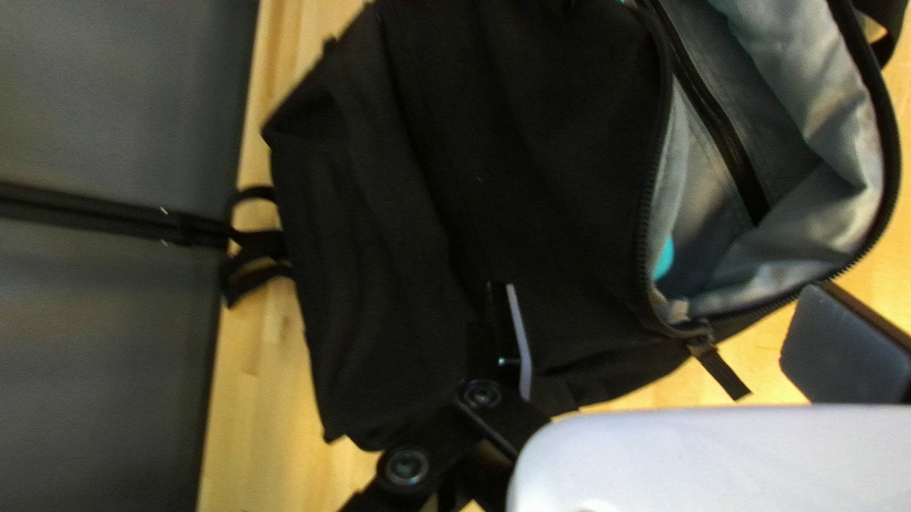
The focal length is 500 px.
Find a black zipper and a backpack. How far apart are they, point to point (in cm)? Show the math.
Black zipper: at (707, 105), depth ≈ 31.6 cm
Backpack: at (580, 173), depth ≈ 23.3 cm
Difference in the image plane ≈ 11.7 cm
Depth difference = 31.6 − 23.3 = 8.3 cm
Straight-line distance = √(difference in the image plane² + depth difference²) = √(11.7² + 8.3²) = 14.3 cm
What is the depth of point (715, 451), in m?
0.074
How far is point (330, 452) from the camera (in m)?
0.478
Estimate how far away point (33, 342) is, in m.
0.530
